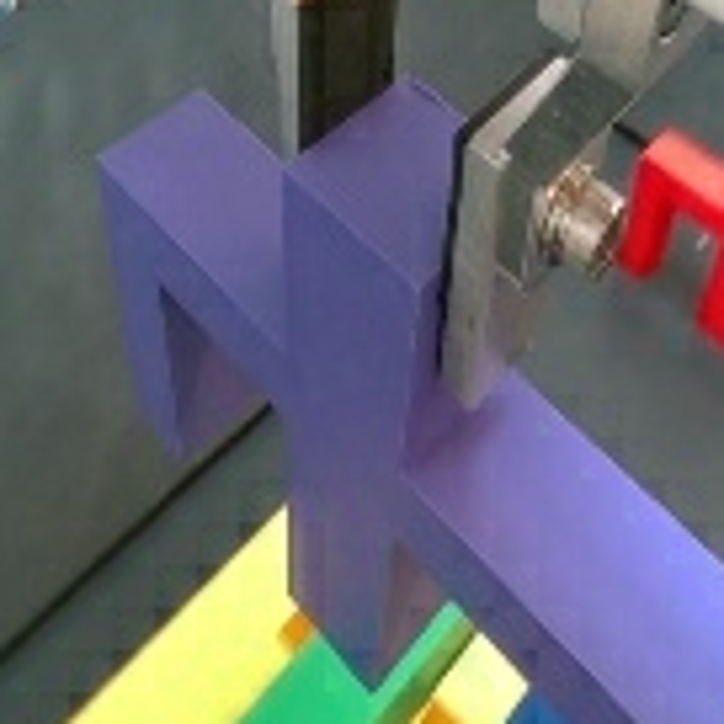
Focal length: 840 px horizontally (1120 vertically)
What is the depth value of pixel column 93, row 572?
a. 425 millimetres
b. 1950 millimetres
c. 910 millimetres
a.

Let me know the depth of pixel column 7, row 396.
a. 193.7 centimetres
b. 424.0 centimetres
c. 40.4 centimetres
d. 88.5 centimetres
c.

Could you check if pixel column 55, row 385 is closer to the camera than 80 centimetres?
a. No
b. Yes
b.

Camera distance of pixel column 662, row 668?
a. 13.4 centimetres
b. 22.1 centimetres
a.

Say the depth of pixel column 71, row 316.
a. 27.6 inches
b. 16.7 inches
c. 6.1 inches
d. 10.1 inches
b.

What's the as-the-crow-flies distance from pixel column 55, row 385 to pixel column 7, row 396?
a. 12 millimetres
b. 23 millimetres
b.

